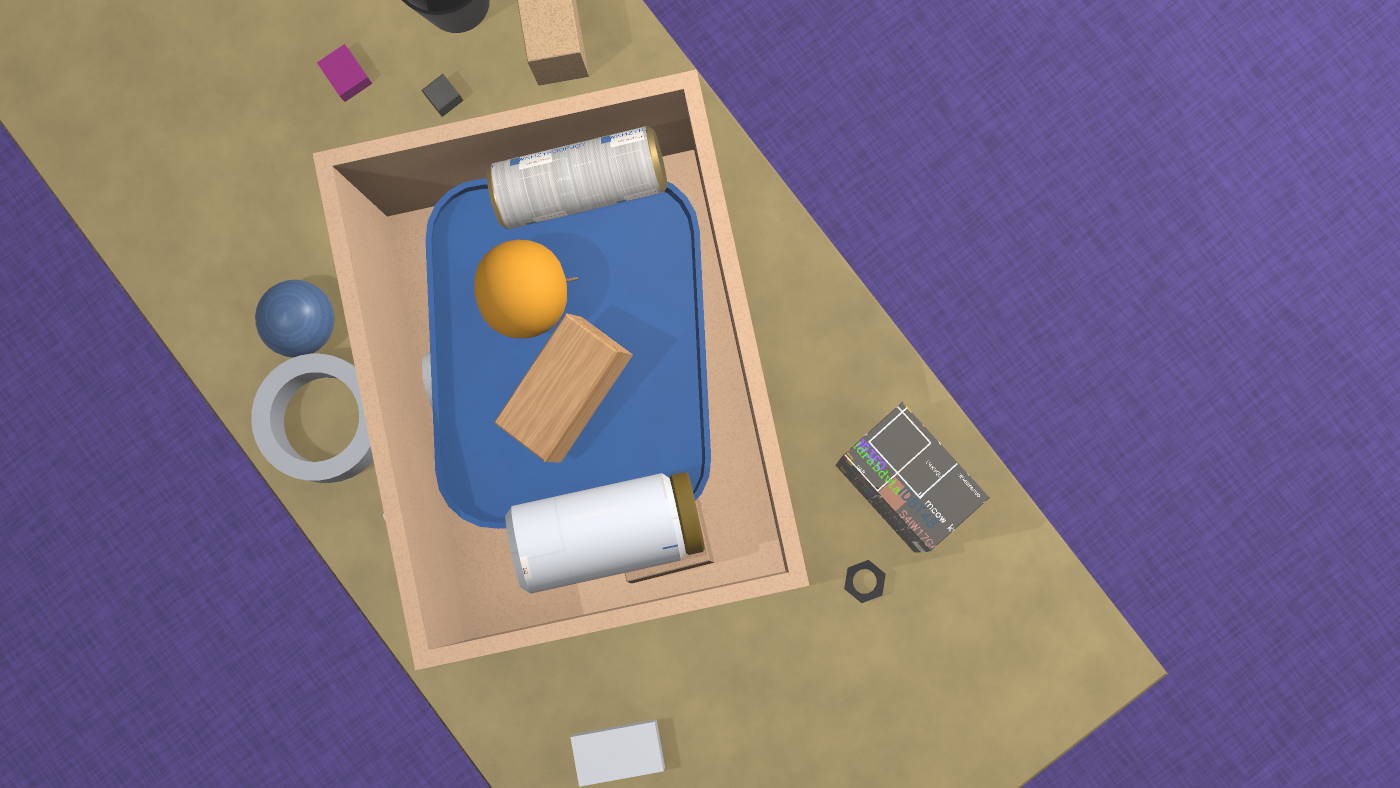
How far is the box at pixel [911, 480] away from the block at pixel [617, 752]? Round it.
approximately 0.4 metres
Tell me if the tray at pixel [611, 292] is beyond 4 metres from the camera. (Y/N)
N
Work out how far the box at pixel [911, 480] is from the camera's viewpoint. Round it.
approximately 1.5 metres
Estimate, in the real 3D scene, the distance from the jar at pixel [603, 531] to the spot at pixel [366, 84]. Round it.
approximately 0.5 metres
What depth would a depth sensor at the camera report for the jar at pixel [603, 531]? Round it.
approximately 1.5 metres
Farther one, the block at pixel [617, 752] or the spot at pixel [1298, 68]?
the spot at pixel [1298, 68]
